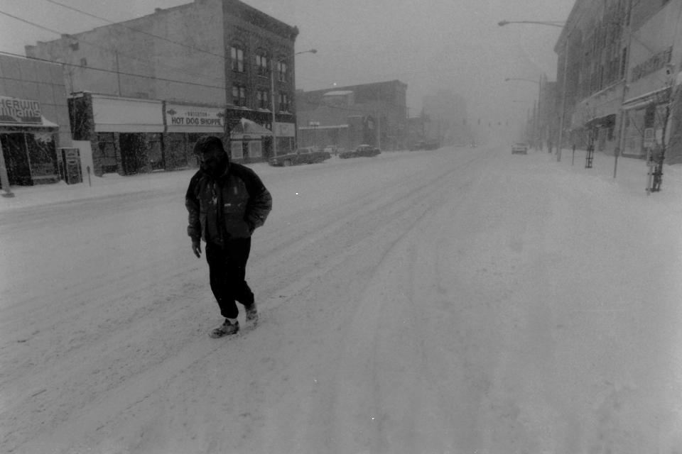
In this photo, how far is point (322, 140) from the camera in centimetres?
6762

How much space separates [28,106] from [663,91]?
26.3 meters

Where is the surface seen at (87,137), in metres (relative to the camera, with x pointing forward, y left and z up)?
(23.84, 14.52, 5.11)

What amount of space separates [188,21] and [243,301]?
37681mm

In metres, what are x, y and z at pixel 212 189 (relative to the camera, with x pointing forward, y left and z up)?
(3.72, 1.15, 0.34)

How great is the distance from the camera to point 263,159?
38.8 m

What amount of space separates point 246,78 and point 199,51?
13.8 feet

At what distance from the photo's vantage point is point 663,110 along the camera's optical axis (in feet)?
44.6

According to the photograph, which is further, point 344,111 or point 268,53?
point 344,111

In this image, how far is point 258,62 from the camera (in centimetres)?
3847

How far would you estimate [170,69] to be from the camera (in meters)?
36.5

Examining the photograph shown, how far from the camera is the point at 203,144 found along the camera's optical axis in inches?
143

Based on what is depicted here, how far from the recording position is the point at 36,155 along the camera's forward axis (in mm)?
20125

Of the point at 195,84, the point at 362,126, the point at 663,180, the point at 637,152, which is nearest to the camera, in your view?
the point at 663,180

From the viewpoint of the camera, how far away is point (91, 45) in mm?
39844

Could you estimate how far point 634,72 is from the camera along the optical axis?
25.6 metres

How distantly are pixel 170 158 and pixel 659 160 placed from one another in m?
26.9

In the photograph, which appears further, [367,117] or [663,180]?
[367,117]

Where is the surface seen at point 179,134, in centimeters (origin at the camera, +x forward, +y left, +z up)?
(2942, 1143, 656)

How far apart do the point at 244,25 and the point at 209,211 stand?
37546 millimetres

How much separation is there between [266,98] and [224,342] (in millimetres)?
38270

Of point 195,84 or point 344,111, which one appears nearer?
point 195,84

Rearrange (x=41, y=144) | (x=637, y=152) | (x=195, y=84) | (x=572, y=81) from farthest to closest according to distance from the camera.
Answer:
(x=572, y=81)
(x=195, y=84)
(x=637, y=152)
(x=41, y=144)
